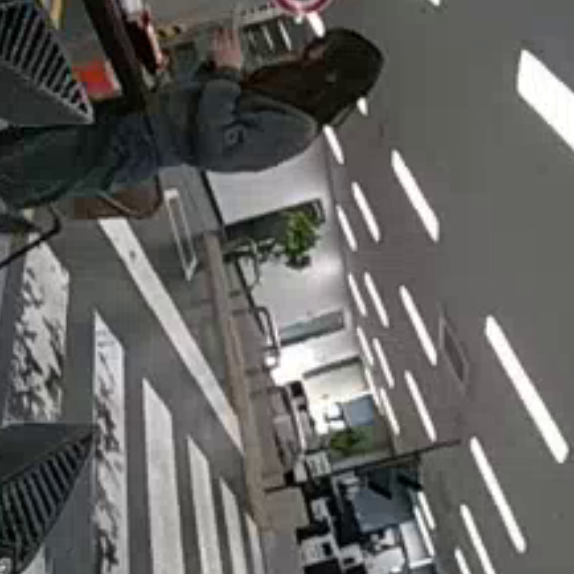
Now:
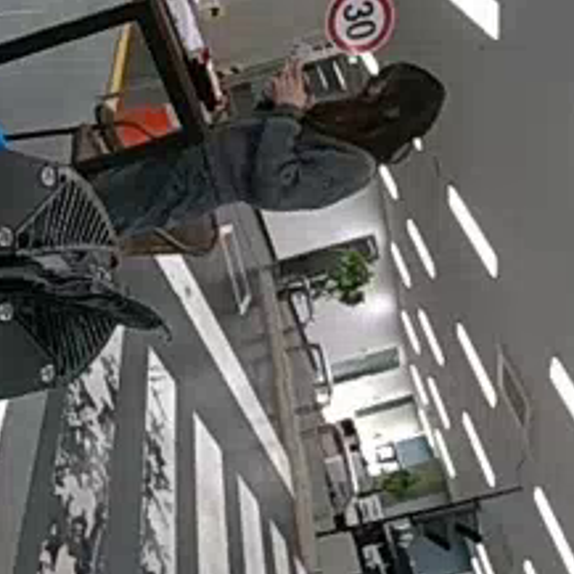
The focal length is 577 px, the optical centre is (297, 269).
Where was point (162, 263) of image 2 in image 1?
[106, 227]
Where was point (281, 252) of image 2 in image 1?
[228, 217]
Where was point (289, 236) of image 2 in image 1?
[236, 201]
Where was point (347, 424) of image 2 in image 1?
[296, 386]
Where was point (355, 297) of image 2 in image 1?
[302, 261]
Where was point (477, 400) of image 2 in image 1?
[419, 360]
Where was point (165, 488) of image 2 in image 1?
[115, 449]
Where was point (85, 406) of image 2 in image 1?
[32, 371]
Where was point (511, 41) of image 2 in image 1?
[453, 6]
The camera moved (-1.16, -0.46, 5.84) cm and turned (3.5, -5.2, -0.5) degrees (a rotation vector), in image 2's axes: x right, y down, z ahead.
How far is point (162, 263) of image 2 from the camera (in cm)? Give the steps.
In image 1: (106, 227)
Lens distortion: small
With the camera's turn undone = (106, 227) rotated by (-3.5, 5.2, 0.5) degrees = (163, 262)
Parallax in x = 163 - 162 = 1 px, too small to triangulate
Estimated depth: about 420.6 cm
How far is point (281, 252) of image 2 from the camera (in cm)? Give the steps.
In image 1: (228, 217)
Lens distortion: small
With the camera's turn undone = (228, 217) rotated by (-3.5, 5.2, 0.5) degrees = (281, 252)
Parallax in x = 281 - 281 = 0 px, too small to triangulate
Estimated depth: about 991.5 cm
